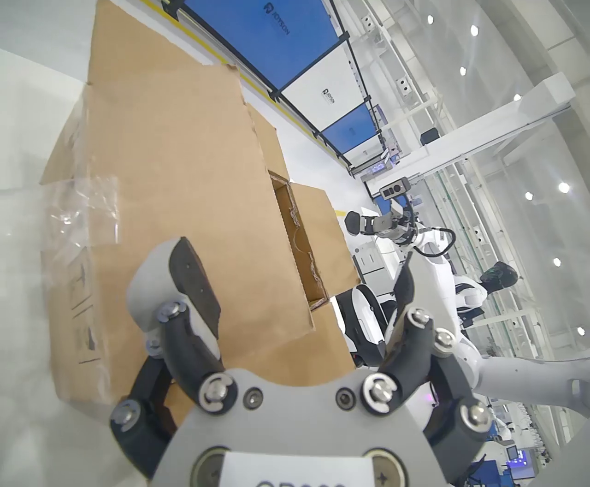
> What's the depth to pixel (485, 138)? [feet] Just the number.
13.9
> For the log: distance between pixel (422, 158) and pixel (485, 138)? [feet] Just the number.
4.0
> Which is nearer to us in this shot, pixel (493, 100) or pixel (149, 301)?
pixel (149, 301)
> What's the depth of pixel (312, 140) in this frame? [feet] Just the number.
12.1
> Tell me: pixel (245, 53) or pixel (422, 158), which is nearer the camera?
pixel (245, 53)
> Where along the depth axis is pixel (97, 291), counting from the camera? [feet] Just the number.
0.4
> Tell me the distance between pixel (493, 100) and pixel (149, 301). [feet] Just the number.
22.6
